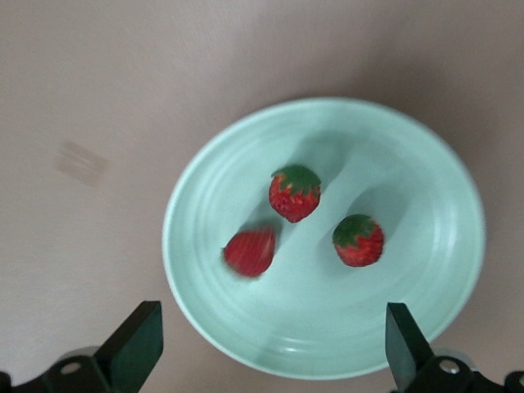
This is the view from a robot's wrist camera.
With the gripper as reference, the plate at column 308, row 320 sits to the right.
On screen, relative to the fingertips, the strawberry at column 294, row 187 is higher.
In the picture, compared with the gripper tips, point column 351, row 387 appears lower.
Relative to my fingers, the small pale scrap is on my left.
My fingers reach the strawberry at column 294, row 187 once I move 8 millimetres to the right, 47 millimetres up and 55 millimetres forward.
